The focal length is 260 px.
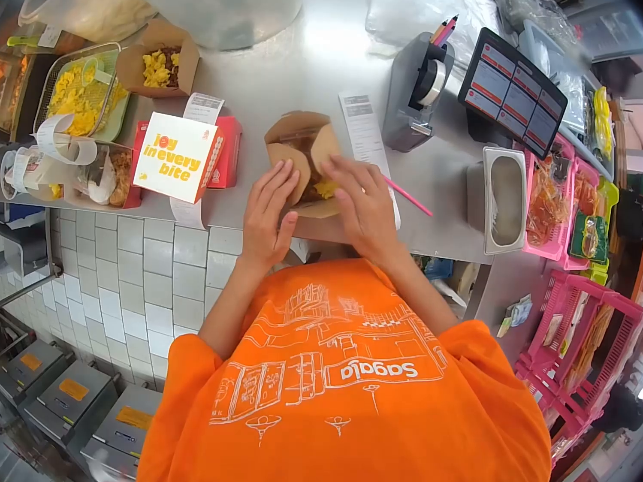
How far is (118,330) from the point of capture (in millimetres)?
1216

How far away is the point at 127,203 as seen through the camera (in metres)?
0.39

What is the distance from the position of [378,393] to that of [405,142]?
35.7cm

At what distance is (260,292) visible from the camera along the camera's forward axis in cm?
41.1

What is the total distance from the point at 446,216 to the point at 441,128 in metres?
0.18

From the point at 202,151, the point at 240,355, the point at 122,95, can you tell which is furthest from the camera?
the point at 122,95

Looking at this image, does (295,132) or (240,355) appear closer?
(240,355)

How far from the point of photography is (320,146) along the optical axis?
0.34 m

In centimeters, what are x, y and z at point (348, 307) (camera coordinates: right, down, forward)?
(3.3, 8.1, 31.4)

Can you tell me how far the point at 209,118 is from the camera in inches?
13.05

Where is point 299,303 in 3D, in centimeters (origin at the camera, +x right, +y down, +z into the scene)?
(-2.8, 8.3, 34.2)

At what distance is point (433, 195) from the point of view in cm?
52.3

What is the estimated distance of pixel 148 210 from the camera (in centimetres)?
40.5

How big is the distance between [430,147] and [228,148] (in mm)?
395

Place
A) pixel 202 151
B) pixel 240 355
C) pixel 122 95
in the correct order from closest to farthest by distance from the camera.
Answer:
pixel 240 355, pixel 202 151, pixel 122 95

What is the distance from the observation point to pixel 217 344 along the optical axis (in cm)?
33.1

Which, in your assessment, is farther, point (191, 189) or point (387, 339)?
point (191, 189)

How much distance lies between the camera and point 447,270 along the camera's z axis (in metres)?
1.15

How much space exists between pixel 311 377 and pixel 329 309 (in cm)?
10.1

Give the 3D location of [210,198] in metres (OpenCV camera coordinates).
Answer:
(-0.188, -0.072, 0.415)

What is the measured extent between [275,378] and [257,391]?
0.02 m

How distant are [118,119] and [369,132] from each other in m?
0.46

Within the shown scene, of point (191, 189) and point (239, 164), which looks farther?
point (239, 164)
